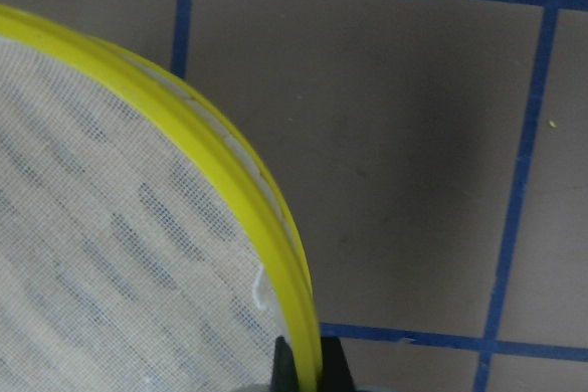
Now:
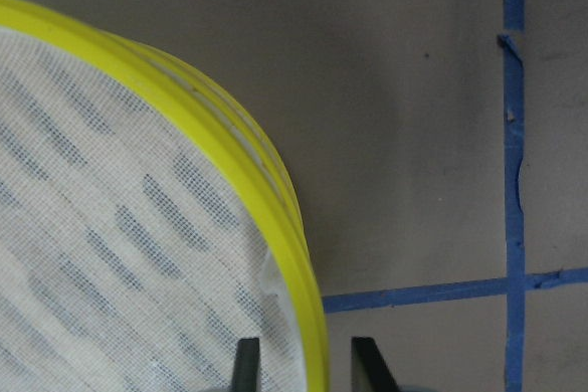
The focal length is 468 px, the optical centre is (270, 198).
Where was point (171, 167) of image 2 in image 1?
moved
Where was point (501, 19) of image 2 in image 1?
hidden
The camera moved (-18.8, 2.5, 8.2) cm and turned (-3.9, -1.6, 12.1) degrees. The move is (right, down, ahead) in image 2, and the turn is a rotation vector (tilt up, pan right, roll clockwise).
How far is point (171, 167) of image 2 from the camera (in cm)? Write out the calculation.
Match in image 1: it moved, so can't triangulate
Estimated depth ≈ 15.3 cm
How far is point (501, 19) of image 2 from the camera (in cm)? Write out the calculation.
Match in image 1: hidden, so can't triangulate
Estimated depth ≈ 22.7 cm
